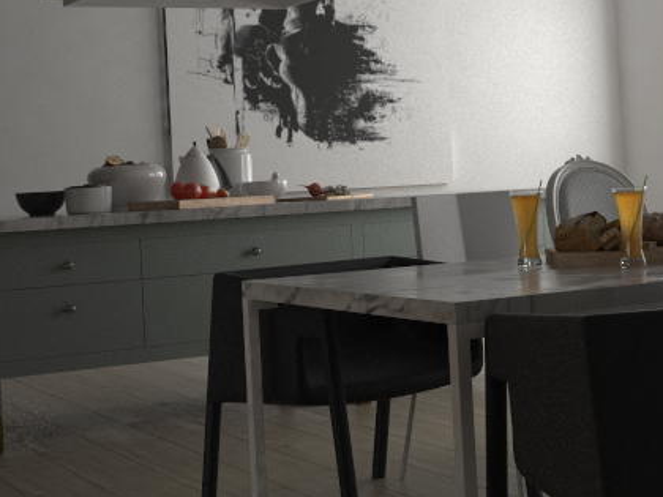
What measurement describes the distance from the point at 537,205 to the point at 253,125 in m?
3.80

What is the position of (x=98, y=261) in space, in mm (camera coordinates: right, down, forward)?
(-746, 39, 4497)

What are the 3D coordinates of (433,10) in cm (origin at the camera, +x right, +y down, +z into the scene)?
(53, -123, 718)

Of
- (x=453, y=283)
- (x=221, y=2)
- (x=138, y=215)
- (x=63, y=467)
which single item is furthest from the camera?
(x=221, y=2)

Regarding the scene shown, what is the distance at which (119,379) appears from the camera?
594 centimetres

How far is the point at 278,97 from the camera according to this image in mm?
6787

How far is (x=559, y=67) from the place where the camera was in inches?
300

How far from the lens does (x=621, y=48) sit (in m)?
7.77

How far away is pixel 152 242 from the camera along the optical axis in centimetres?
458

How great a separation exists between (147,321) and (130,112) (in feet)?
6.95

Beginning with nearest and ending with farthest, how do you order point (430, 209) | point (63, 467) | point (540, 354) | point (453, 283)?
point (540, 354)
point (453, 283)
point (430, 209)
point (63, 467)

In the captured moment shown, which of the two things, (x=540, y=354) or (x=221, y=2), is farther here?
(x=221, y=2)

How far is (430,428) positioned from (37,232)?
1.38 metres

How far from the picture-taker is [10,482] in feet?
12.9

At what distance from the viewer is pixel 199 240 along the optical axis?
15.3ft

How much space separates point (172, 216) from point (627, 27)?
13.2 feet

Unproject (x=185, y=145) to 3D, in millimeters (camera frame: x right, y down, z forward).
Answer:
(-687, -484, 6567)

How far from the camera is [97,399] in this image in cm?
539

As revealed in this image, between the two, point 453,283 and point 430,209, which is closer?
point 453,283

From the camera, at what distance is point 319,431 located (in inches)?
176

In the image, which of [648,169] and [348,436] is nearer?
[348,436]

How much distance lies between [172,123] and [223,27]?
1.75 ft

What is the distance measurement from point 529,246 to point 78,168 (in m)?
3.69
